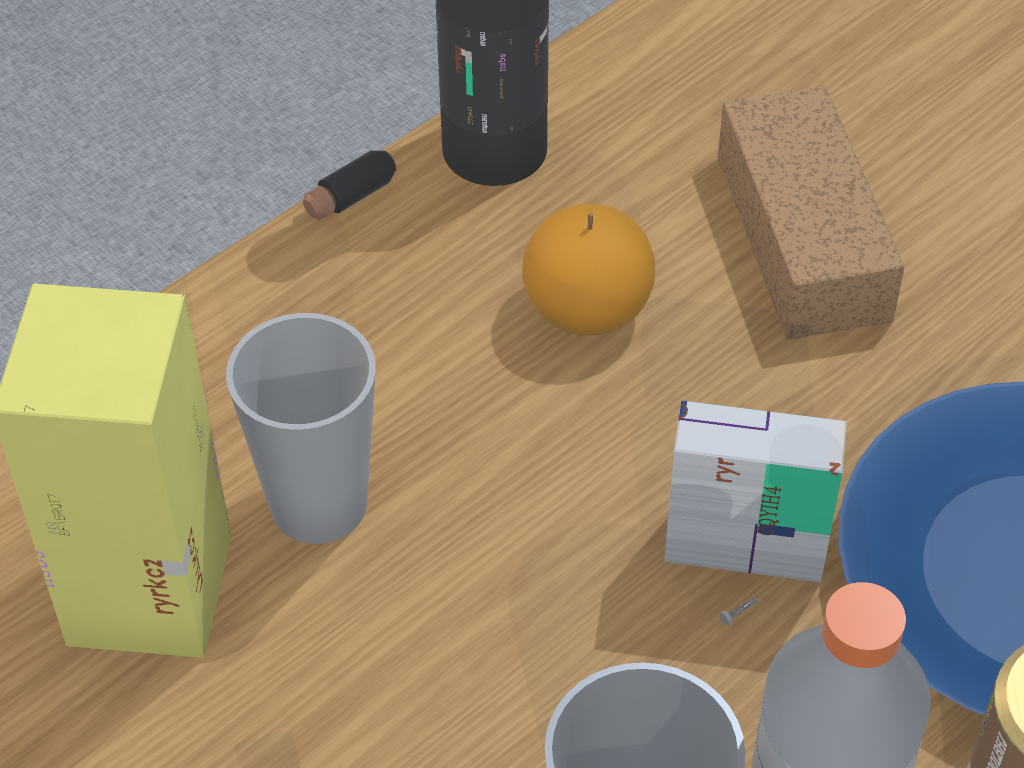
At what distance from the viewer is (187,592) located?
38.16 inches

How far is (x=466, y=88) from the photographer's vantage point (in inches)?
45.28

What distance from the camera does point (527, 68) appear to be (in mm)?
1143

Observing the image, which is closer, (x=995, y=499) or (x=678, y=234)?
(x=995, y=499)

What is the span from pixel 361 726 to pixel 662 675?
16.8cm

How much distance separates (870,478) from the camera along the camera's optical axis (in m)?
1.051

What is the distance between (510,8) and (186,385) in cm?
29.5

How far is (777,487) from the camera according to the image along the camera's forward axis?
38.73 inches

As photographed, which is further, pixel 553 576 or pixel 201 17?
pixel 201 17

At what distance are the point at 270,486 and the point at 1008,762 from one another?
0.367 meters

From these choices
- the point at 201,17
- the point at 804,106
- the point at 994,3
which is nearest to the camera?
the point at 804,106

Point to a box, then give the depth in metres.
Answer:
[116, 467], 0.897 metres

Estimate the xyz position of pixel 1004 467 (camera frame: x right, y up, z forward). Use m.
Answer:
(0.247, -0.042, 1.074)

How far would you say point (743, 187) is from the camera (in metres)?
1.169

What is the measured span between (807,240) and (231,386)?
32.2 centimetres

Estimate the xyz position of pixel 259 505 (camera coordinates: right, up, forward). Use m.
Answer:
(-0.126, -0.061, 1.069)

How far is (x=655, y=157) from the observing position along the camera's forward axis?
3.994ft

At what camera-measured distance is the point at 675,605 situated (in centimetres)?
103.1
